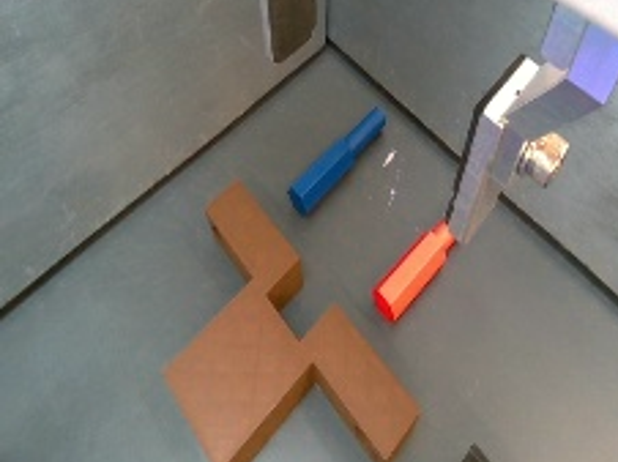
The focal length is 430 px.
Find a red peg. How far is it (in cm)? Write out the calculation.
Pixel: (414, 277)
Opposite edges: (402, 257), (430, 283)
Size in pixels = √((430 − 402)² + (283 − 257)²) = 38 px
Physical size ≈ 2.5 cm
Distance from the camera = focal length × physical size ÷ size in pixels = 430 × 2.5 ÷ 38 = 28.3 cm
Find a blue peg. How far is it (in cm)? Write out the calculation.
Pixel: (334, 159)
Opposite edges: (293, 205), (384, 114)
Size in pixels = √((384 − 293)² + (205 − 114)²) = 129 px
Physical size ≈ 10.1 cm
Distance from the camera = focal length × physical size ÷ size in pixels = 430 × 10.1 ÷ 129 = 33.7 cm
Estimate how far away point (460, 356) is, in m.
0.29
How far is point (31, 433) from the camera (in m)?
0.27
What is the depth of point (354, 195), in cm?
35.4
